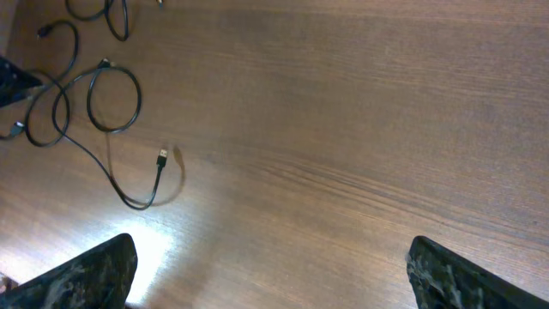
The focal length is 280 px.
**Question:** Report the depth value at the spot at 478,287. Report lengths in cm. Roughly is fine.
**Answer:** That's 6 centimetres.

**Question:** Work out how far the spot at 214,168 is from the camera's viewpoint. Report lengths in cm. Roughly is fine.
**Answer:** Close to 48 centimetres.

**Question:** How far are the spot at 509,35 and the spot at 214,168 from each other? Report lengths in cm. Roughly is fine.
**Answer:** It's about 47 centimetres.

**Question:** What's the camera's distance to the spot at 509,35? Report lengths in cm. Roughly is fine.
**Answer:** That's 36 centimetres.

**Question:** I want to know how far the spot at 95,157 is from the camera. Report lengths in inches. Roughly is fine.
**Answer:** It's about 23 inches away.

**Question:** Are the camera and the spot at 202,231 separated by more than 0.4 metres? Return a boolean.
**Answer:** True

